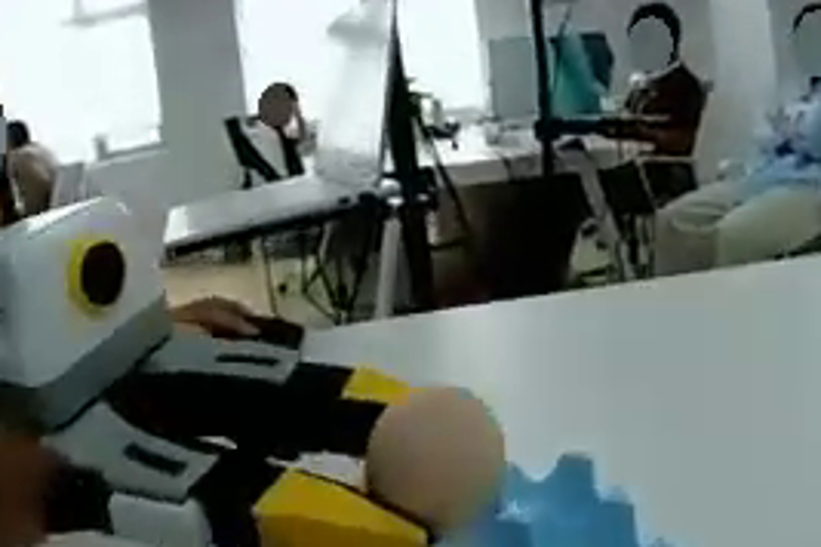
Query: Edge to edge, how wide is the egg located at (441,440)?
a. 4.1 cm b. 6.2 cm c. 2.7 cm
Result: a
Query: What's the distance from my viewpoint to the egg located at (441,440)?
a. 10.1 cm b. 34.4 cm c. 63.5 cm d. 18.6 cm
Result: d
